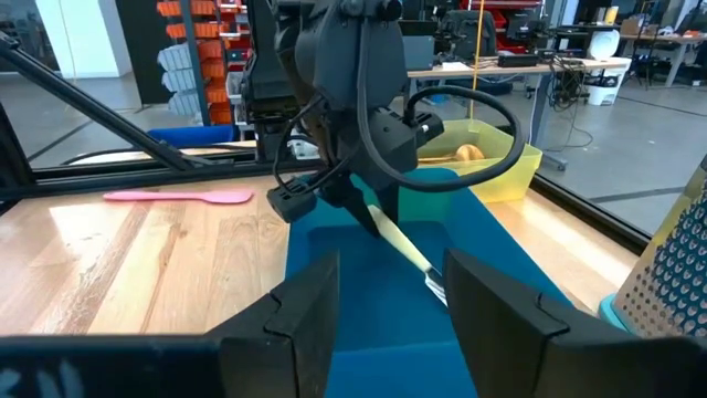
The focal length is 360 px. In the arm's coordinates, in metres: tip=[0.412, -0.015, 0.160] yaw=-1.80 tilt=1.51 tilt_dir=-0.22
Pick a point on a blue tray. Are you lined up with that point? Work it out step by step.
Blue tray: at (393, 316)
Spot straight below the gripper: below the image
Error right in the image ~ 0.016 m
Error up in the image ~ 0.143 m
Image right, in the arm's axes = (cos(yaw), sin(yaw)) = (cos(-1.80), sin(-1.80)) = (-0.227, -0.974)
Image up, in the arm's axes = (-sin(yaw), cos(yaw)) = (0.974, -0.227)
Move = error right * image right + error up * image up = 0.016 * (-0.227, -0.974) + 0.143 * (0.974, -0.227) = (0.136, -0.048) m
New position = tip + move = (0.412, -0.015) + (0.136, -0.048) = (0.548, -0.063) m
Distance to move = sqrt(0.136**2 + (-0.048)**2) = 0.144 m
Lined up (within 0.02 m)? 0.144 >= 0.02, so no
